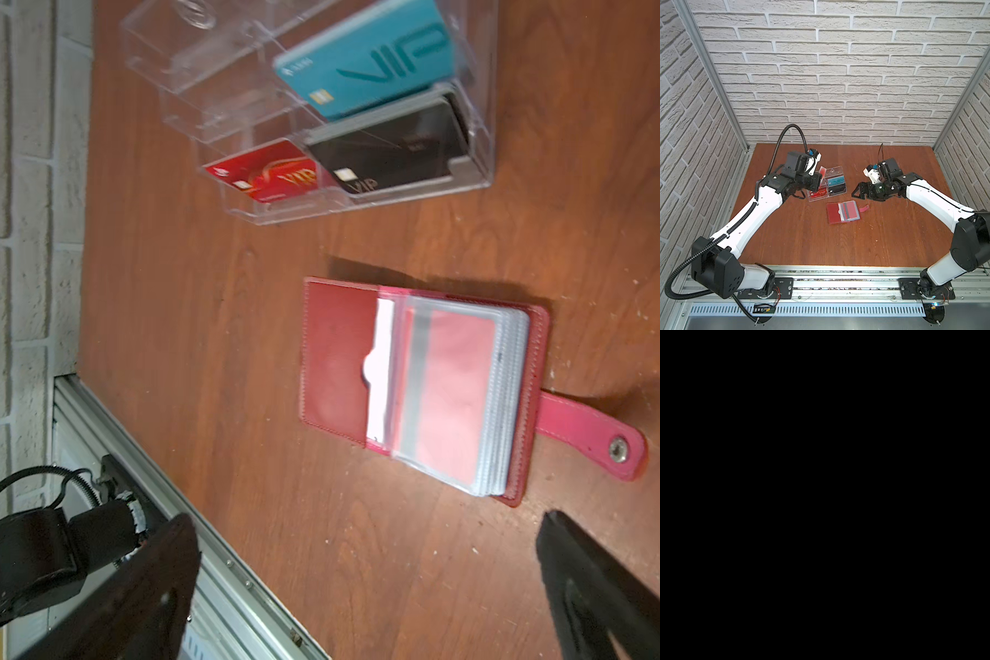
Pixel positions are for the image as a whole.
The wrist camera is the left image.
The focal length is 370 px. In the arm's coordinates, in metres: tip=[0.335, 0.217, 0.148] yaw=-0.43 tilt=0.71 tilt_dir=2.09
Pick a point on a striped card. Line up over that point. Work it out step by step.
Striped card: at (450, 388)
Going straight down, the gripper lands at: (494, 409)
Gap right in the image: about -0.024 m
Gap up in the image: about 0.007 m
Image right, in the arm's axes = (cos(yaw), sin(yaw)) = (cos(-0.43), sin(-0.43)) = (0.909, -0.417)
Image up, in the arm's axes = (-sin(yaw), cos(yaw)) = (0.417, 0.909)
Move = gap right * image right + gap up * image up = -0.024 * (0.909, -0.417) + 0.007 * (0.417, 0.909) = (-0.019, 0.016) m
Goal = tip + move = (0.335, 0.217) + (-0.019, 0.016) = (0.316, 0.233) m
Distance to move = sqrt((-0.019)^2 + 0.016^2) = 0.025 m
Lined up to begin with (within 0.02 m)? 0.025 >= 0.02, so no
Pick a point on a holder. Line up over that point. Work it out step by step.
Holder: at (340, 367)
Going straight down, the gripper lands at: (494, 409)
Gap right in the image: about -0.103 m
Gap up in the image: about 0.010 m
Image right, in the arm's axes = (cos(yaw), sin(yaw)) = (cos(-0.43), sin(-0.43)) = (0.909, -0.417)
Image up, in the arm's axes = (-sin(yaw), cos(yaw)) = (0.417, 0.909)
Move = gap right * image right + gap up * image up = -0.103 * (0.909, -0.417) + 0.010 * (0.417, 0.909) = (-0.089, 0.052) m
Goal = tip + move = (0.335, 0.217) + (-0.089, 0.052) = (0.246, 0.269) m
Distance to move = sqrt((-0.089)^2 + 0.052^2) = 0.103 m
Lined up to begin with (within 0.02 m)? 0.103 >= 0.02, so no
